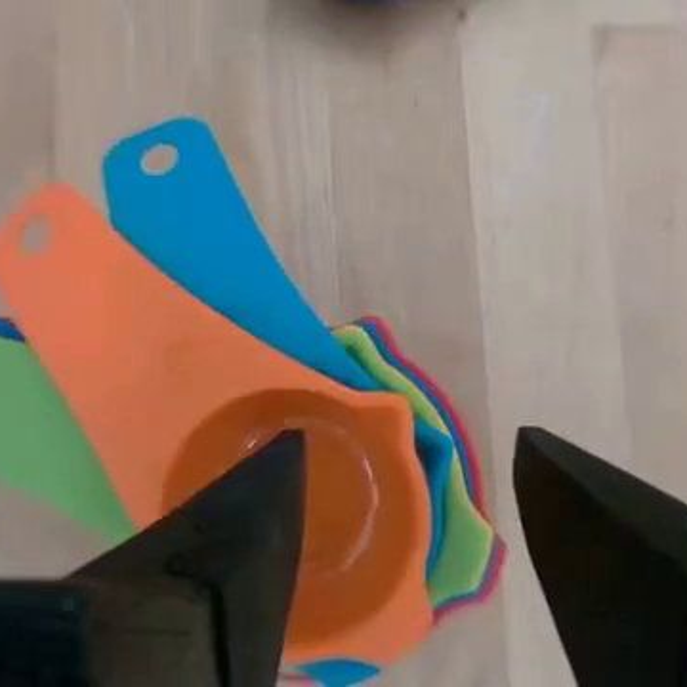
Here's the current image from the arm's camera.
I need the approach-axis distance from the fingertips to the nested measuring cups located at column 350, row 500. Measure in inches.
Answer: 0.8 inches
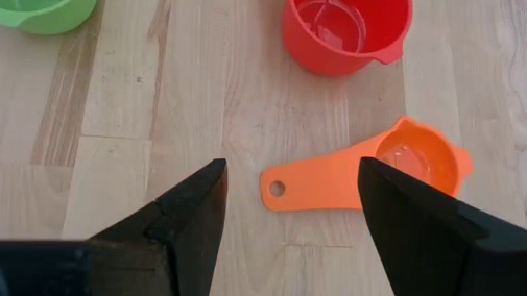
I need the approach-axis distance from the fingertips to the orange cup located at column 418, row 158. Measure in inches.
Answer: 4.6 inches
